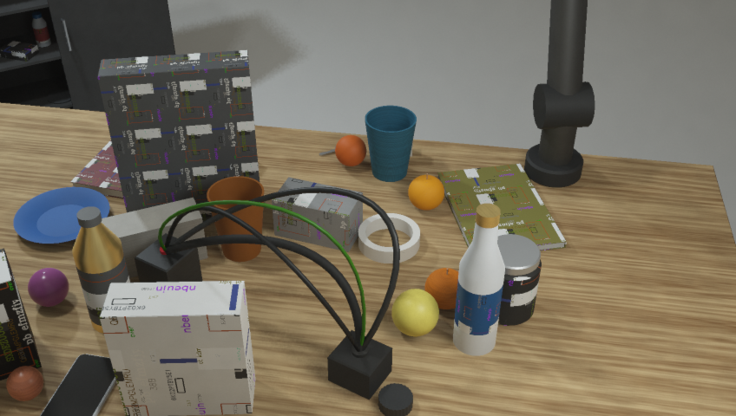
camera depth of the point at (491, 308): 1.13 m
the point at (121, 404) depth from viewpoint: 1.11 m
closest to lens, the box at (179, 124) or the bottle at (480, 286): The bottle
depth at the ball at (351, 150): 1.51 m
the point at (641, 411) depth estimate: 1.10 m
